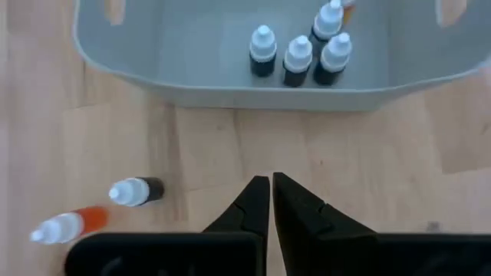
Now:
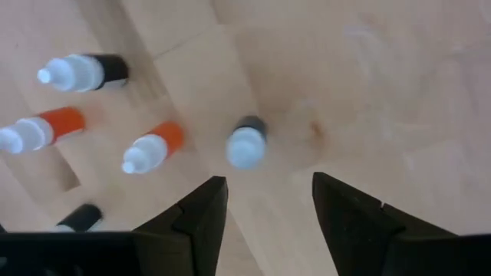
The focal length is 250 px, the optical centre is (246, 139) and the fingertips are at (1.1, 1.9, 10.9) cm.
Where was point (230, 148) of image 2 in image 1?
out of view
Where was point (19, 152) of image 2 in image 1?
[53, 242]
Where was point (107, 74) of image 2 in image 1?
[151, 196]
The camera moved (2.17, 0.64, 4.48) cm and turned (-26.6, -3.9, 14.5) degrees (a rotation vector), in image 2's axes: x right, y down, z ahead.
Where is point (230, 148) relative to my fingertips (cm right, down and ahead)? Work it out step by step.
Same point in image 1: out of view, so can't triangulate
Depth by eye ≈ 11.3 cm
Right of the camera = (x - centre x) × depth / focal length = (230 - 246) × 11.3 / 250 = -0.7 cm
Down from the camera = (y - centre y) × depth / focal length = (148 - 139) × 11.3 / 250 = 0.4 cm
Offset = (right, down, depth) - fingertips = (-0.7, 0.4, 11.3) - (1.1, 1.9, 10.9) = (-1.8, -1.5, 0.4) cm
Is that point where the fingertips would close? maybe
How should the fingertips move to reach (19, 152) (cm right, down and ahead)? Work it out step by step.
Same point in image 1: (53, 242)
Lens distortion: small
Corrected for the turn = (53, 242) rotated by (26.6, 3.9, -14.5) degrees = (110, 156)
Disparity in x = 110 - 19 = 91 px
Pixels from centre = 110 - 246 = -136 px
Depth = (focal length × move right - pixels from centre × move ahead) / disparity = (250 × 2.17 - (-136) × 4.48) / 91 = (542.5 - (-609.28)) / 91 = 1151.78 / 91 = 12.7 cm
Right of the camera ≈ -11.7 cm
Down from the camera ≈ 0.7 cm
Offset = (right, down, depth) - fingertips = (-11.7, 0.7, 12.7) - (1.1, 1.9, 10.9) = (-12.8, -1.2, 1.8) cm
Is that point where the fingertips would close? no
